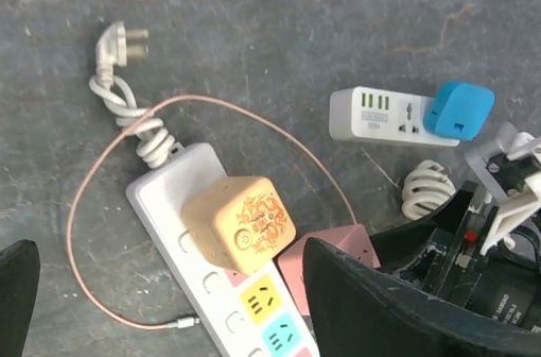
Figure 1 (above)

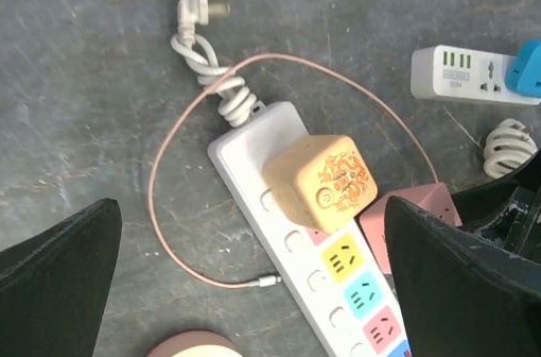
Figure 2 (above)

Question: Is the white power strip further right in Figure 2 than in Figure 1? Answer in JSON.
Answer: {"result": "yes"}

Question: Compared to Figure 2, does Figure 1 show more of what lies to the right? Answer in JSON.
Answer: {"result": "yes"}

